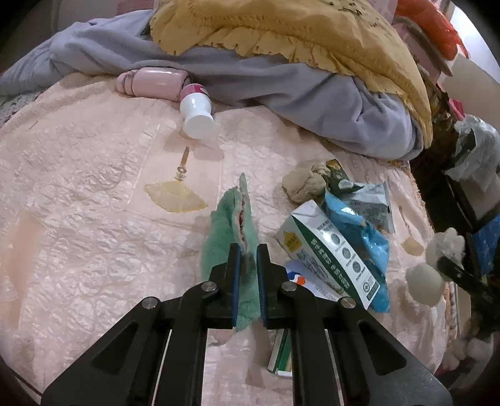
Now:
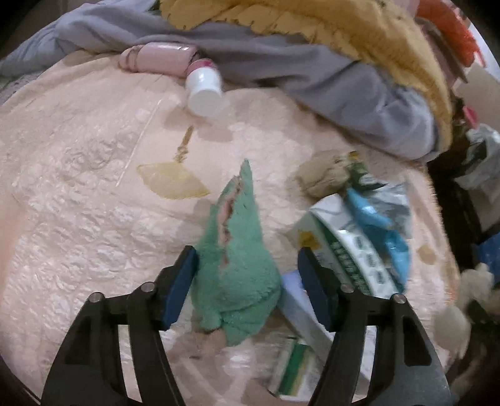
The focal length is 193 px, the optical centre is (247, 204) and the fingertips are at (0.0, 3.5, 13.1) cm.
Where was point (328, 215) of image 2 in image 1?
[306, 217]
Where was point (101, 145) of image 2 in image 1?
[110, 168]
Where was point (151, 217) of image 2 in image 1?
[160, 228]
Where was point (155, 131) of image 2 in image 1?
[156, 153]
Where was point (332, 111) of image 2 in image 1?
[313, 123]
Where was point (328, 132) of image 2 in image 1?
[310, 143]
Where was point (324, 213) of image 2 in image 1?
[302, 216]
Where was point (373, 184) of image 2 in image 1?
[351, 188]
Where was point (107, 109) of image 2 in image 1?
[111, 134]
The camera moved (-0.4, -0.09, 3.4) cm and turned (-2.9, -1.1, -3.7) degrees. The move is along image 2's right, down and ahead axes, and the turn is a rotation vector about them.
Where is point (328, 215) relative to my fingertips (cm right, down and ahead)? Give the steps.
In image 1: (306, 217)
Lens distortion: too large to triangulate
Depth by eye: about 13.6 cm
Right of the camera: about 6.1 cm
Down from the camera: about 0.8 cm
From the fingertips = (right, down, depth) - fingertips = (6.1, 0.8, 13.6) - (0.0, 3.5, 13.1) = (6.1, -2.7, 0.5) cm
Would closing now pinch that exact spot? no
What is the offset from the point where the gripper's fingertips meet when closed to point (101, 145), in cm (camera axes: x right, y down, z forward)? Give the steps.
In image 1: (110, 168)
Lens distortion: too large to triangulate
Depth by eye: about 15.9 cm
Right of the camera: about -16.0 cm
Down from the camera: about -6.5 cm
From the fingertips = (right, down, depth) - fingertips = (-16.0, -6.5, 15.9) - (0.0, 3.5, 13.1) = (-16.0, -10.0, 2.8) cm
Would closing now pinch that exact spot? no
